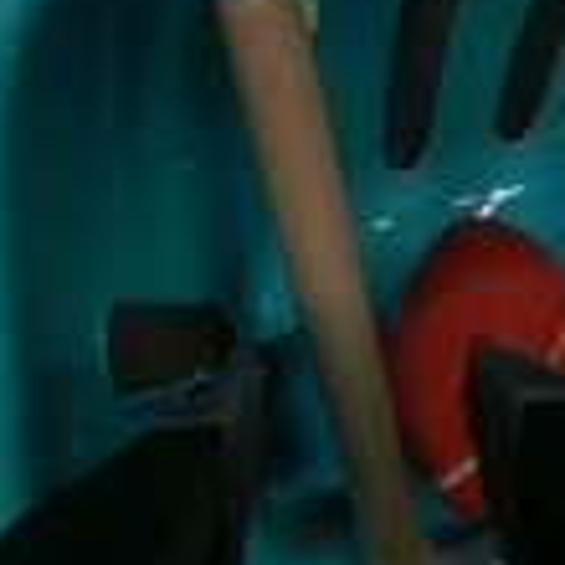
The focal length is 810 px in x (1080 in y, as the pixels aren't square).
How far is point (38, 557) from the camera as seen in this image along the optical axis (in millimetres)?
85

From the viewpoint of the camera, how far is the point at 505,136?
216 millimetres

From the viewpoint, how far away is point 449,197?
0.22 m

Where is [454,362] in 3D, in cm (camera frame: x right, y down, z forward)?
(4.0, 1.4, 18.6)

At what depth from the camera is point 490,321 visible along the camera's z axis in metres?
0.19

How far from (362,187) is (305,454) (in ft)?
0.18

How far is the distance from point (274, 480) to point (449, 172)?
0.259 ft

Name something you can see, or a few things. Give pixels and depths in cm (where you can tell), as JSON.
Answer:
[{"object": "hammer", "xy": [321, 279], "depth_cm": 14.8}, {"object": "red ball", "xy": [485, 331]}]

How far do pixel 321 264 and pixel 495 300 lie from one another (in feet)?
0.20

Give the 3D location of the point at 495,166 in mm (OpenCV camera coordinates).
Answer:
(59, -24, 221)

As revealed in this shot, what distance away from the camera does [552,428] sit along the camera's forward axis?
10.5 centimetres

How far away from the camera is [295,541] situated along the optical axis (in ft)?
0.71

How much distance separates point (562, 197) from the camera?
8.82 inches

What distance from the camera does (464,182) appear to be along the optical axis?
222 millimetres

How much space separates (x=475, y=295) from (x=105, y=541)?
122mm
